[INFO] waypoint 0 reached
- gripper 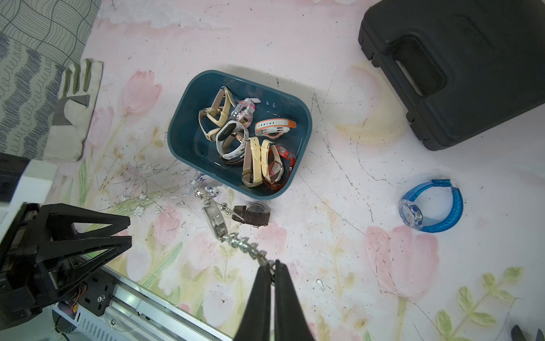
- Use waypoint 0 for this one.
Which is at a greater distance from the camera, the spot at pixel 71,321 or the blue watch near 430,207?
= spot at pixel 71,321
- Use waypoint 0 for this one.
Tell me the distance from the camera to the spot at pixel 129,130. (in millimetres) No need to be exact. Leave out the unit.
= 456
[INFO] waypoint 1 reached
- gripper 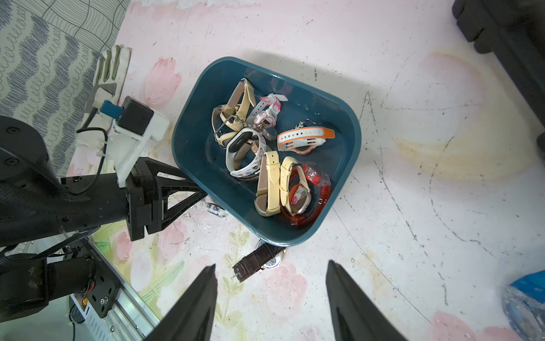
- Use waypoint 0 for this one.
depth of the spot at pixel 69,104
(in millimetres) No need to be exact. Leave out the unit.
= 499
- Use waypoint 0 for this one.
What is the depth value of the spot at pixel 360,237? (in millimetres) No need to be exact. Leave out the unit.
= 310
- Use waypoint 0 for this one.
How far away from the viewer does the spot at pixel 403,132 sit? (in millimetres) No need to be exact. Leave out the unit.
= 318
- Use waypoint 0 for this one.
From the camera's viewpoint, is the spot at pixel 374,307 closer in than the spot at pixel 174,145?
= Yes
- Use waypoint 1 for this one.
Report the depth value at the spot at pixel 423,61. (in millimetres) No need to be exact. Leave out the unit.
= 230
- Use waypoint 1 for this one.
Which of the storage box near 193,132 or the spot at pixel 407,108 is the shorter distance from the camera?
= spot at pixel 407,108
